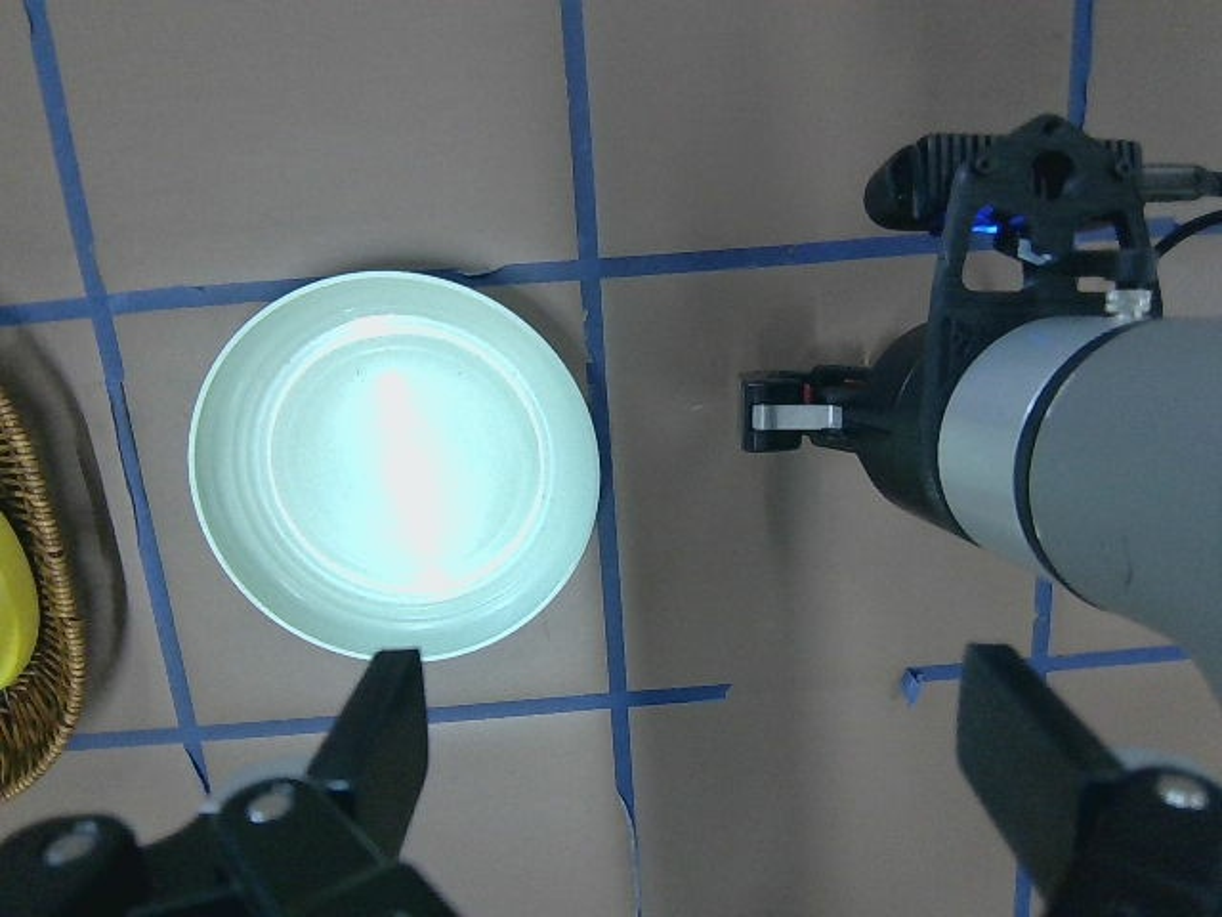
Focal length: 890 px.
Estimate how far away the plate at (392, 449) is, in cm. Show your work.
Real span ≈ 19.6 cm
Opposite edges: (189, 465), (596, 465)
Span in pixels = 596 - 189 = 407 px
Depth = focal length * real span / span in pixels = 890 * 19.6 / 407 = 42.9 cm
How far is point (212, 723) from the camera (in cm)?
49.2
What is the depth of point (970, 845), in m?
0.54
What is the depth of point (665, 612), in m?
0.48
